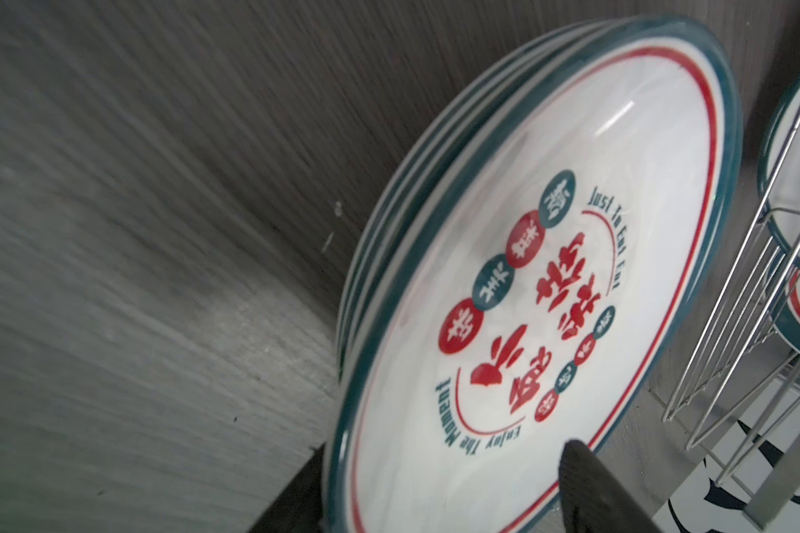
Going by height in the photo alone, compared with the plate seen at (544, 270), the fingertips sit lower.
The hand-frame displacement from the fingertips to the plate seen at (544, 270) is 3.6 cm right, 2.6 cm up and 5.4 cm forward.
